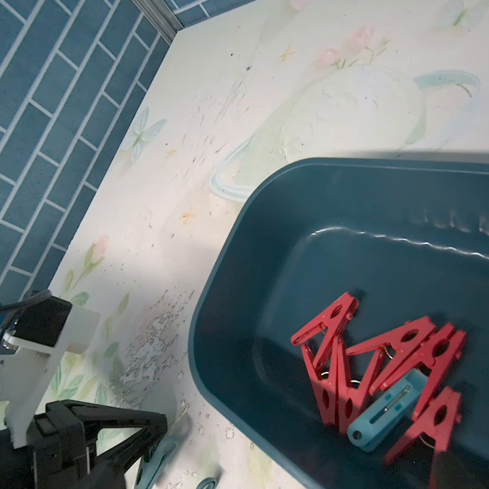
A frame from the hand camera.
After turning the picture upside down, would the light blue clothespin @ <395, 403> end up nearer the bottom edge than the red clothespin @ <331, 321>?
no
Cropping away the lower part of the picture bit by bit, which of the light blue clothespin @ <395, 403> or the red clothespin @ <331, 321> is the last to remain?
the red clothespin
To bring the red clothespin @ <331, 321> within the gripper's grasp, should the gripper travel toward the camera image's left side?
no
After a horizontal flip (left swapped with right), which half of the image would the light blue clothespin @ <395, 403> be in, left or right?
left
